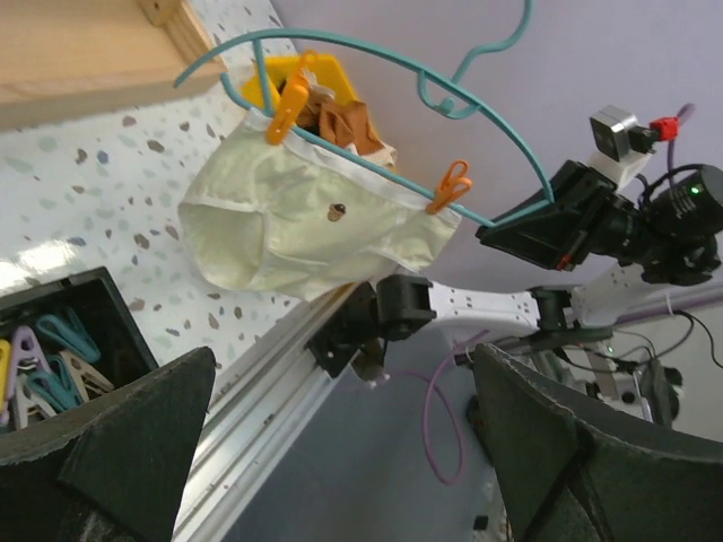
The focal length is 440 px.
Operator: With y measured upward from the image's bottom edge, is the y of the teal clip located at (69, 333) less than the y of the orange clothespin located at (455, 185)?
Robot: yes
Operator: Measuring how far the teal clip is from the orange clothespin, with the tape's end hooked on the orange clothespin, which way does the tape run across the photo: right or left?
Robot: left
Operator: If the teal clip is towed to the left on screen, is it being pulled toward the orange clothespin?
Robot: no
